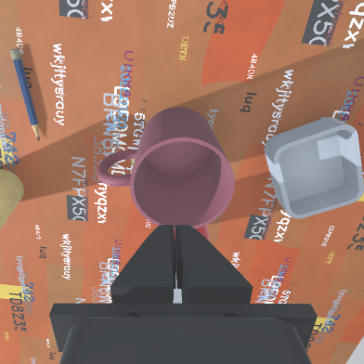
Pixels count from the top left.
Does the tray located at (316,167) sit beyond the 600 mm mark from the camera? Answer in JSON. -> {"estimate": false}
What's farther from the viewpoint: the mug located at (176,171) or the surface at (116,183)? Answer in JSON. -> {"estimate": "mug located at (176,171)"}
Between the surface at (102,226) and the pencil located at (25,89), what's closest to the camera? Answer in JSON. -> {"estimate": "pencil located at (25,89)"}
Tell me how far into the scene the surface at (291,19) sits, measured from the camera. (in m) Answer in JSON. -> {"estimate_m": 0.272}
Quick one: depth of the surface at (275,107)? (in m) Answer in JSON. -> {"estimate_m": 0.308}
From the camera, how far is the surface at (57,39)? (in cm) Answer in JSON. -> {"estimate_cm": 26.4}
